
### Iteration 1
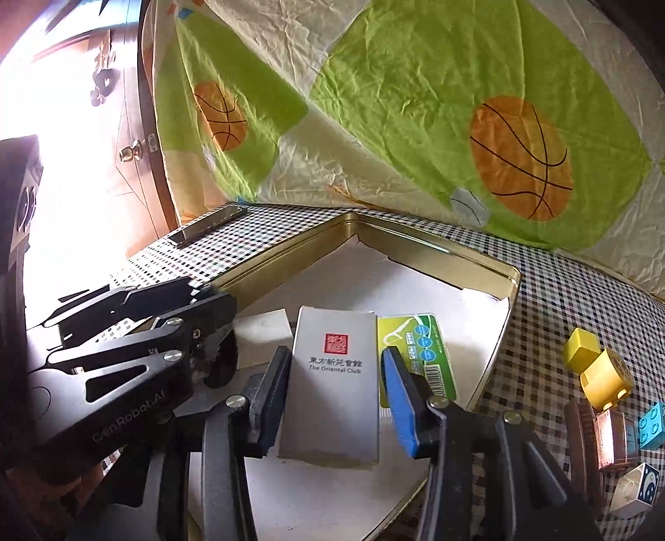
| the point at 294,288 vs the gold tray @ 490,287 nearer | The gold tray @ 490,287. |
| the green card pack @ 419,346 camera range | 14.9 centimeters. |
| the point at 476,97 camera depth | 20.6 centimeters. |

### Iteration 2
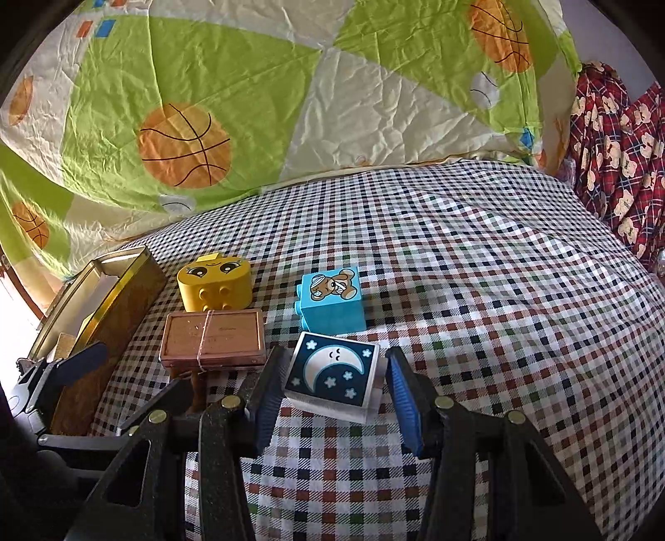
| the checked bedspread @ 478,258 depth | 19.7 centimeters. |
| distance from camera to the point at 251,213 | 33.8 centimeters. |
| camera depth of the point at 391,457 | 10.5 centimeters. |
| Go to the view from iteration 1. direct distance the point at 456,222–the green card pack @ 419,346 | 27.2 centimeters. |
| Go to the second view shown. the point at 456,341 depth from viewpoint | 14.6 centimeters. |
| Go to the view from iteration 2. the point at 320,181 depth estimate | 37.7 centimeters. |
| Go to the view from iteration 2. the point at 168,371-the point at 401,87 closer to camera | The point at 168,371. |
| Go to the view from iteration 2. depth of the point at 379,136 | 32.6 centimeters. |
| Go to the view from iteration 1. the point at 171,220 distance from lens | 60.7 centimeters. |
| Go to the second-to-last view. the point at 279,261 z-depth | 23.8 centimeters. |
